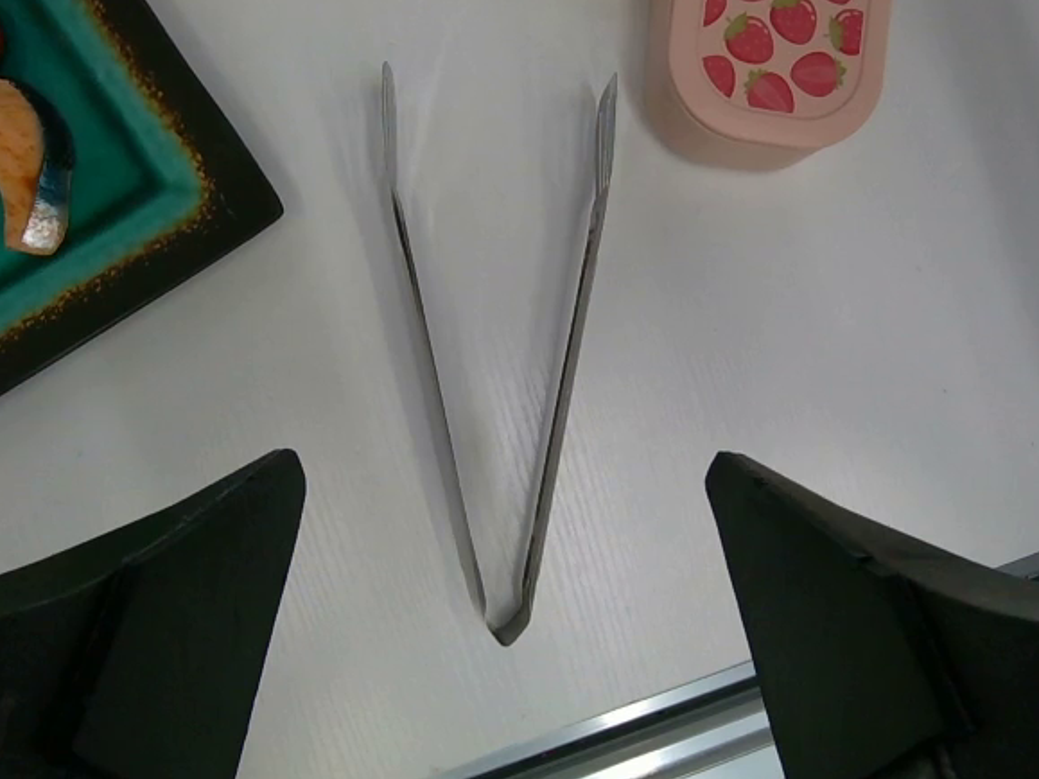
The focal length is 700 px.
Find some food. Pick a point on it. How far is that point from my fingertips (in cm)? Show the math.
Where the fingertips would meet: pixel (510, 474), depth ≈ 14.9 cm
Food: pixel (20, 139), depth ≈ 30.1 cm
Ahead = object depth - fingertip depth = 30.1 - 14.9 = 15.2 cm
Right of the fingertips ≈ -21.5 cm
Down from the fingertips ≈ -12.6 cm
Distance = sqrt(ahead^2 + right^2 + down^2) = sqrt(15.2^2 + (-21.5)^2 + (-12.6)^2) = 29.2 cm
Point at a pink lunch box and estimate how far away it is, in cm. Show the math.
Pixel: (770, 35)
Opposite edges: (650, 58), (883, 58)
Apparent span = 883 - 650 = 233 px
Physical span ≈ 10.7 cm
Distance = focal length * physical span / apparent span = 700 * 10.7 / 233 = 32.1 cm
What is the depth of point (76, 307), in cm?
30.5
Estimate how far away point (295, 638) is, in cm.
33.1
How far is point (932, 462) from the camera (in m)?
0.38
